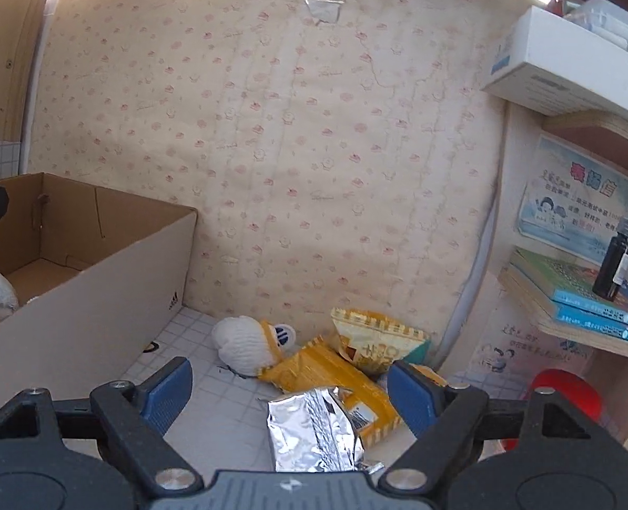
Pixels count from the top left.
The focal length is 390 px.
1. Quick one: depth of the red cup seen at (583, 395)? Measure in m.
0.262 meters
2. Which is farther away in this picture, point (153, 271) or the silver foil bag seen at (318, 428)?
point (153, 271)
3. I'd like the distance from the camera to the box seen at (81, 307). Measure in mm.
213 millimeters
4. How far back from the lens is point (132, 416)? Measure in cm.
7.1 centimeters
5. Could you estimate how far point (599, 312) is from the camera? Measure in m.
0.233 meters
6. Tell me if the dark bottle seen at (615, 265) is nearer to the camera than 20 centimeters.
no
